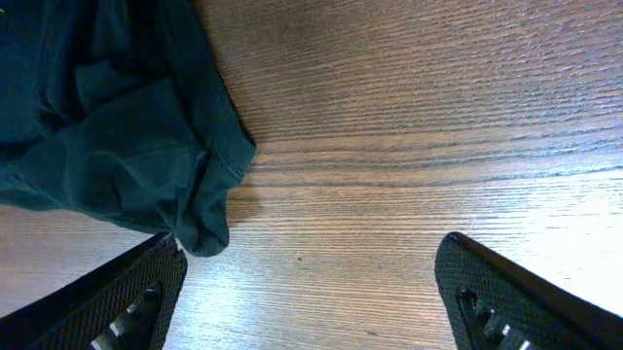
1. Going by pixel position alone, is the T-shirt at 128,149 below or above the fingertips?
Above.
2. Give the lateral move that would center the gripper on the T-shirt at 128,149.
Left: 3.9 inches.
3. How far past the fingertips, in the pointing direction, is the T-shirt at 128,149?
3.5 inches.
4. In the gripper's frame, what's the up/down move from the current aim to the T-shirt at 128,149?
Up: 0.5 inches.
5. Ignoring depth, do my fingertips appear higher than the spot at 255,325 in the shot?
Yes.
